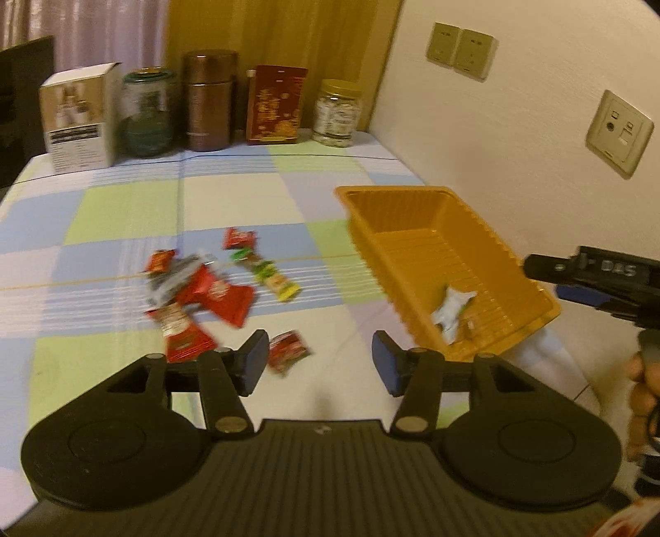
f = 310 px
[request] How far is point (x=253, y=83) from me, looking through this camera, in cm? Round it.
[reply] 49 cm
[request] Which of the two, point (x=350, y=178) or point (x=490, y=110), is further from the camera?
[reply] point (x=350, y=178)
[request] distance camera the small red packet at (x=288, y=351)
(Unit: cm) Round it.
[reply] 27 cm
[request] Q: distance between the small red packet at (x=288, y=351) and point (x=557, y=374), in cm? Round it.
[reply] 35 cm
[request] Now find how far point (x=253, y=83) is from point (x=350, y=178). (Unit: cm) Round it.
[reply] 26 cm
[request] At what distance from the camera does point (x=489, y=144) appear, in cm? Round it.
[reply] 43 cm
[request] How much distance separates the camera from point (x=299, y=184), in cm? Round it.
[reply] 50 cm
